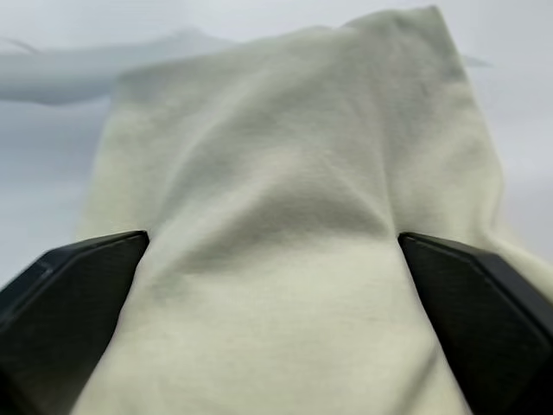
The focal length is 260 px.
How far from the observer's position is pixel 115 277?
0.075 meters

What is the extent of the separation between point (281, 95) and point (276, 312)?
7.0cm

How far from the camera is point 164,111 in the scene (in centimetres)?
11.1

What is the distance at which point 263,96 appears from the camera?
0.089 metres

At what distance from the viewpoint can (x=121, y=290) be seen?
0.252 ft

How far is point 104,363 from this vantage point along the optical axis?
2.76 inches

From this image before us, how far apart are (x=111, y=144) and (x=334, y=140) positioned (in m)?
0.094

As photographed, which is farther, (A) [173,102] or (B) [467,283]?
(A) [173,102]

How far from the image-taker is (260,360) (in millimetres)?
67

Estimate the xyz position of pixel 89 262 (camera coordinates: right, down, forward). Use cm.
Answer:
(-4.9, 1.1, 6.9)

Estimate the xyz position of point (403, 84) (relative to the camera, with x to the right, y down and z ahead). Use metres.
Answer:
(0.051, -0.055, 0.105)

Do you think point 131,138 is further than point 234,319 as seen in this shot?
Yes

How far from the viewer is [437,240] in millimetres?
75

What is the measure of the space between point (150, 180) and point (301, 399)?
8.9 cm

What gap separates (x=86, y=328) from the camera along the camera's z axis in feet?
0.216

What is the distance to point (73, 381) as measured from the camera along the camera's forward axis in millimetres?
62

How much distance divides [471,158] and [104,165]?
14.7 cm

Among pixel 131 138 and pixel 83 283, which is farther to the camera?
pixel 131 138

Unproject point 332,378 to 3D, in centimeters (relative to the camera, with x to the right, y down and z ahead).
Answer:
(1.3, 3.8, 6.5)

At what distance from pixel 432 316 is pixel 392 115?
0.074 m

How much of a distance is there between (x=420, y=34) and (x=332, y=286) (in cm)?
11.6
